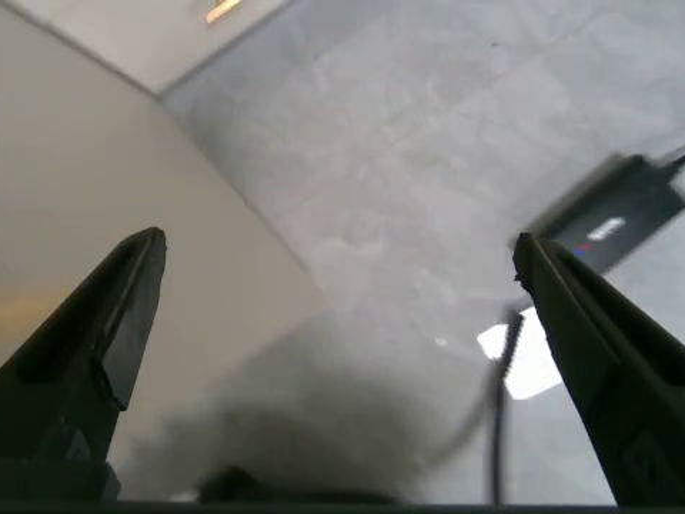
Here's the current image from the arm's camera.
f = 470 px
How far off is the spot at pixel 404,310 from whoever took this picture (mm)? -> 683
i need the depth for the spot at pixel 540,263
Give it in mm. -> 120
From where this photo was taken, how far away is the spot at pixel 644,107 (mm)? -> 671
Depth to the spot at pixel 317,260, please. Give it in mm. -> 702
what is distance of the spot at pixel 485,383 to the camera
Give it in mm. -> 670
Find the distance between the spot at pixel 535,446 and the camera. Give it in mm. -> 680
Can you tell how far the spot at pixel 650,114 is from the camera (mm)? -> 671
